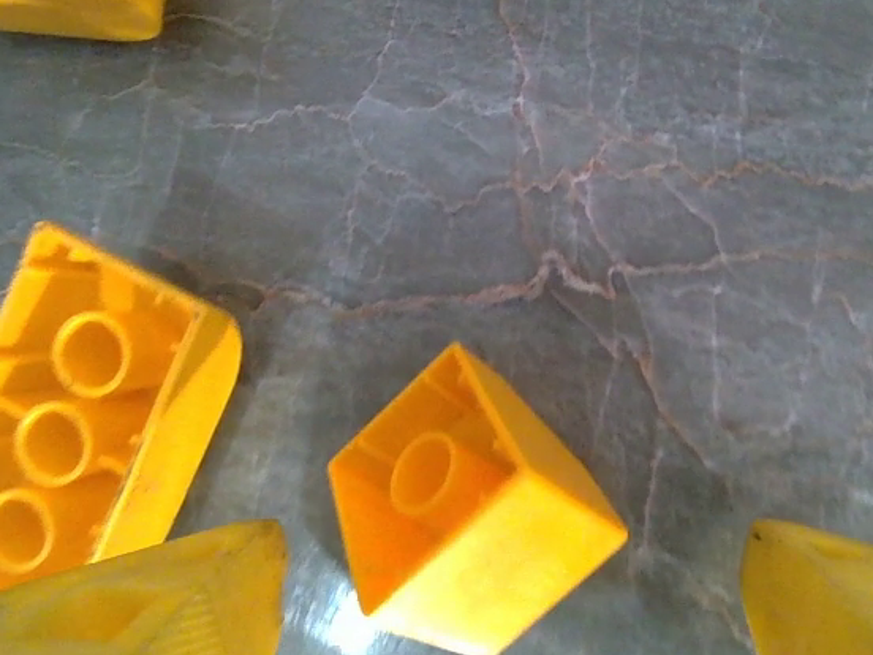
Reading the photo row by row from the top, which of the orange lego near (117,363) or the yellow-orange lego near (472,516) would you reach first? the orange lego
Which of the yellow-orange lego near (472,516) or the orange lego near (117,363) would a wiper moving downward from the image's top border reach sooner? the orange lego
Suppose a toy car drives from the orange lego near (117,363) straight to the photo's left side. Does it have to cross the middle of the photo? no
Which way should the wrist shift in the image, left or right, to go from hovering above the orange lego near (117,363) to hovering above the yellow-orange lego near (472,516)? right
